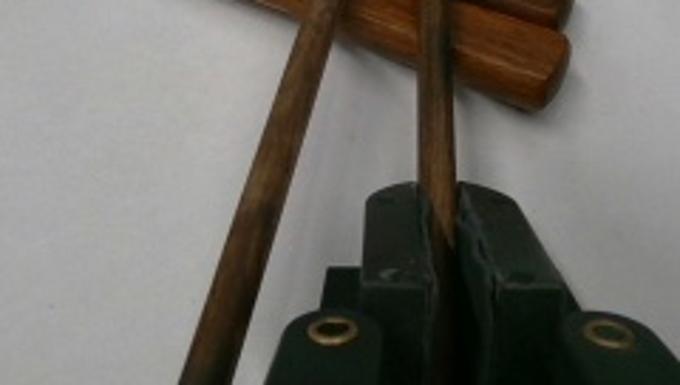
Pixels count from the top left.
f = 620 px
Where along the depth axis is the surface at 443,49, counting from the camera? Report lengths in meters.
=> 0.119 meters.
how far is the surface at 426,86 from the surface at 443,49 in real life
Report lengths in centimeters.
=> 1.1 centimeters.
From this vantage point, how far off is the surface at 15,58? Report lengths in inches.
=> 5.8 inches.
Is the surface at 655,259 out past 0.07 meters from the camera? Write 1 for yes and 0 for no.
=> 1
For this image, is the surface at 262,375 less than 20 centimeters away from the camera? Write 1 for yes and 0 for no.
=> 1
